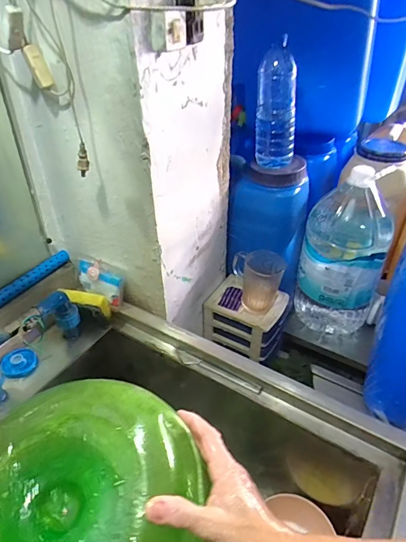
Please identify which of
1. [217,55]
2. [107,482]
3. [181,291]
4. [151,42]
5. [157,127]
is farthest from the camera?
[181,291]

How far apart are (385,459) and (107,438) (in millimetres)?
407

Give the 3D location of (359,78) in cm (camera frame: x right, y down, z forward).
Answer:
(36.7, -45.2, 91.1)

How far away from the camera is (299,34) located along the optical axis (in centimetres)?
88.7

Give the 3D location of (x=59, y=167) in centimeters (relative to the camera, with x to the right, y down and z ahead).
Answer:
(-26.1, -18.8, 70.7)

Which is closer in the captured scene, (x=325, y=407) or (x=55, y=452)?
(x=55, y=452)

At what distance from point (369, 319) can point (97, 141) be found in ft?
2.75

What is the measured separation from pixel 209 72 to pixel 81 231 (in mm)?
379

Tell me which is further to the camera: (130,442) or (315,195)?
(315,195)

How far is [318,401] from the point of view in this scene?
604 mm

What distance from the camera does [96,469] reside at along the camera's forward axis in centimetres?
36.2

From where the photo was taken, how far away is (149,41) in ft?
1.64

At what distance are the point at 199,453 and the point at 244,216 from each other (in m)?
0.63

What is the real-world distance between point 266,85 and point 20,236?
1.980 feet

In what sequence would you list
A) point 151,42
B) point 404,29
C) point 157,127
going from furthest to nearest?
point 404,29, point 157,127, point 151,42

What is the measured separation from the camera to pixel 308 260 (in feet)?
3.21

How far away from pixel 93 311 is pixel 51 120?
0.34 metres

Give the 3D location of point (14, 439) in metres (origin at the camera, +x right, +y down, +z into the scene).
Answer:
(-0.187, 0.167, 0.385)

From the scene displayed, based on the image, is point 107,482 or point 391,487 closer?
point 107,482

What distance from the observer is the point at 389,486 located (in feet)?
1.72

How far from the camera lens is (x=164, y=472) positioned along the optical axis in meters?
0.37

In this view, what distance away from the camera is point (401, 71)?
1.04 m

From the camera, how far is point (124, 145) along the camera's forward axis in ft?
1.93
